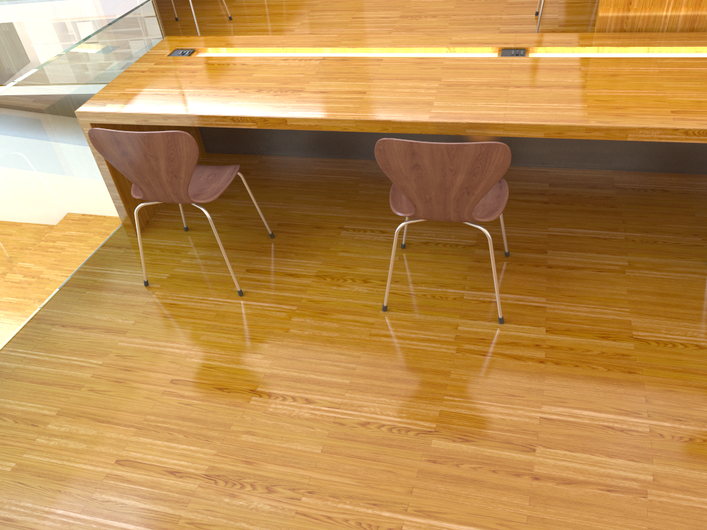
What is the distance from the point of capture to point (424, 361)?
2009mm

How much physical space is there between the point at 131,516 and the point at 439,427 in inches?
35.5

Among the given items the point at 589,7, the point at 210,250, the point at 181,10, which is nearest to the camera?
the point at 210,250

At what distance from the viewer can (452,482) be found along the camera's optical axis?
5.50 feet

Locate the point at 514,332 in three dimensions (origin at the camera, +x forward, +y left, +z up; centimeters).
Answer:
(206, -54, -23)

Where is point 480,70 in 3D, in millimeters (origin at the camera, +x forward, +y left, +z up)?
(2249, -468, 716)

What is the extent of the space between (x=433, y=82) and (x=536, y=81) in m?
0.35

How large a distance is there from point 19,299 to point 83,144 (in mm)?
671

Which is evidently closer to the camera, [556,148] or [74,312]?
[74,312]

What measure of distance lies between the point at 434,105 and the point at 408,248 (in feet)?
2.02

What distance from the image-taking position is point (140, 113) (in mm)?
2256

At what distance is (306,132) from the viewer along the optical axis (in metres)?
3.00

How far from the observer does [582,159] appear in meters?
2.73

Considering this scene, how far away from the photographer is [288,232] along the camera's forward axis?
2.62 metres

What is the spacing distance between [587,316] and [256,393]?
44.9 inches

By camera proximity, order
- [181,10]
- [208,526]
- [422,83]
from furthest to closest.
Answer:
[181,10] → [422,83] → [208,526]

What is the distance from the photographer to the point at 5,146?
7.04 ft

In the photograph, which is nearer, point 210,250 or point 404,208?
point 404,208

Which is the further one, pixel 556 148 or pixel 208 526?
pixel 556 148

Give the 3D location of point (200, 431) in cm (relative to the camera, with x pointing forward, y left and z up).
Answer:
(189, 47, -51)

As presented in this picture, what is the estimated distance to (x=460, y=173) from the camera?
176cm

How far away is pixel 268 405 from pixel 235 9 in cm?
282

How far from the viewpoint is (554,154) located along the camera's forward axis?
9.03 ft
